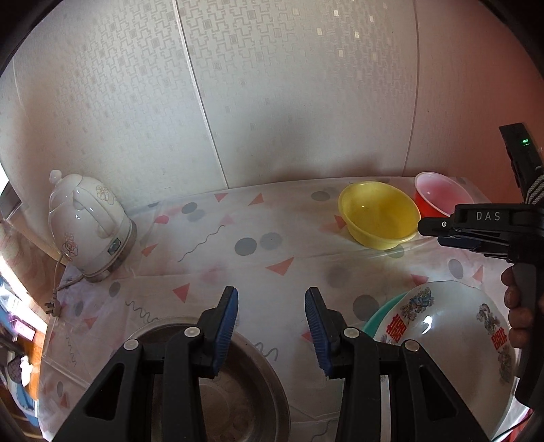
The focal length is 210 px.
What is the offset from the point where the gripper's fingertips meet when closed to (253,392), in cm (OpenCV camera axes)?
(-1.6, 10.5, 2.1)

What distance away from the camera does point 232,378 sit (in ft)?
0.56

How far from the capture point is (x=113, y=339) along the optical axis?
0.668 ft

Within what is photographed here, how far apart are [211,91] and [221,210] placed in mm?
197

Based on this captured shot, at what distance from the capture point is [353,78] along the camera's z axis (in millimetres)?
248

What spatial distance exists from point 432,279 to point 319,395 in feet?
0.63

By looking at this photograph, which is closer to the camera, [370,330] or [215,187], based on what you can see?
[370,330]

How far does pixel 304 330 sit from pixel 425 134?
1.497ft

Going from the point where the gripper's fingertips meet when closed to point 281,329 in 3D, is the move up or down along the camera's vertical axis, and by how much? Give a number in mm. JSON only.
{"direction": "down", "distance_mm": 60}

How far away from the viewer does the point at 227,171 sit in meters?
0.36

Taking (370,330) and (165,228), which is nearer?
(370,330)

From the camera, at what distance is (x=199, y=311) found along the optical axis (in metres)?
0.23

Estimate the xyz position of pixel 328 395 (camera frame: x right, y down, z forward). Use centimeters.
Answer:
(5.4, 14.8, 15.0)

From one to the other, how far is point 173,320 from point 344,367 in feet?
0.52

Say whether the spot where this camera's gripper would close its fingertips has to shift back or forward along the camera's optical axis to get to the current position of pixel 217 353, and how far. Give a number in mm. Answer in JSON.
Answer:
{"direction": "back", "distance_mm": 60}

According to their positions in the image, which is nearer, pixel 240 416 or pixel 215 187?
pixel 240 416

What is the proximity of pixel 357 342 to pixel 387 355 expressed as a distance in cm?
1.6

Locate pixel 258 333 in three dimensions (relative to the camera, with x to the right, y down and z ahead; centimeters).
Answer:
(-1.3, 10.0, 20.3)

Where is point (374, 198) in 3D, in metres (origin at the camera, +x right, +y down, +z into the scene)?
(0.154, -0.059, 0.281)

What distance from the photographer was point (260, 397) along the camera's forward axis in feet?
0.46

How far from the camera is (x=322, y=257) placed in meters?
0.25

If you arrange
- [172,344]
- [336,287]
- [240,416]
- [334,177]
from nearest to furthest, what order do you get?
1. [172,344]
2. [240,416]
3. [336,287]
4. [334,177]

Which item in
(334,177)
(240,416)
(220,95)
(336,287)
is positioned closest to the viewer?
(240,416)

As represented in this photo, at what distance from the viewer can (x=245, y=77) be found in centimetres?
24.1

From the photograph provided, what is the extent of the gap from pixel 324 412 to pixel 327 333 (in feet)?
0.46

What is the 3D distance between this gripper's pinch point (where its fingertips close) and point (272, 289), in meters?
0.11

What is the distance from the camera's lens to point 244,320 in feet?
0.70
